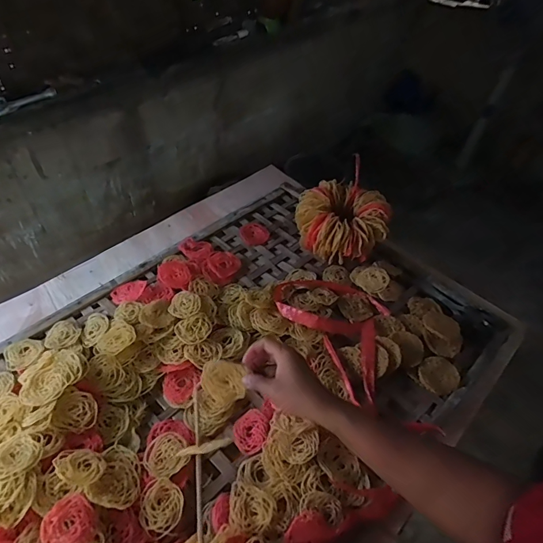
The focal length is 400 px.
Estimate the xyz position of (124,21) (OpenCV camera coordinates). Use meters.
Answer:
(-0.431, -0.731, 1.156)

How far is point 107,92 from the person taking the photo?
1207 mm

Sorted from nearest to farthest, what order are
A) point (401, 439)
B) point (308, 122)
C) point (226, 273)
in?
1. point (401, 439)
2. point (226, 273)
3. point (308, 122)

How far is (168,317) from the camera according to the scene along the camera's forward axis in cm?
74.7

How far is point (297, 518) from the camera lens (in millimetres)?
564

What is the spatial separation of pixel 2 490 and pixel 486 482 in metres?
0.578

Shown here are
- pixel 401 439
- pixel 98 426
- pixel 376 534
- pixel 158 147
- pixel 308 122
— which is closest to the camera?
pixel 401 439

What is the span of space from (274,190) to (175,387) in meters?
0.568

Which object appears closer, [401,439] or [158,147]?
[401,439]

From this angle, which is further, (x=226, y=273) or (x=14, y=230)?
(x=14, y=230)

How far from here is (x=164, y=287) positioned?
0.802 m

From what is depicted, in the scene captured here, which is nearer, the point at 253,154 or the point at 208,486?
the point at 208,486

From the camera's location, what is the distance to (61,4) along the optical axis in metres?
1.024

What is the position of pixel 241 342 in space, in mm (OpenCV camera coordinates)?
(-54, 127, 732)

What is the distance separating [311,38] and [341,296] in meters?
1.400

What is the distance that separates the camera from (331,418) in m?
0.468

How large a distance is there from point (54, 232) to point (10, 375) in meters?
0.749

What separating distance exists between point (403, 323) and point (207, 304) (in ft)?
1.228

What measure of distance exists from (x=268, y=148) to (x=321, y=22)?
0.563m

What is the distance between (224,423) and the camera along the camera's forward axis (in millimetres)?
662

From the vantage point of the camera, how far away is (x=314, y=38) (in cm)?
173.8

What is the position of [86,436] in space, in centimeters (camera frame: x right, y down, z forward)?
(-27.9, 24.8, 61.0)

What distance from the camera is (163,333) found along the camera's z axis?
727mm
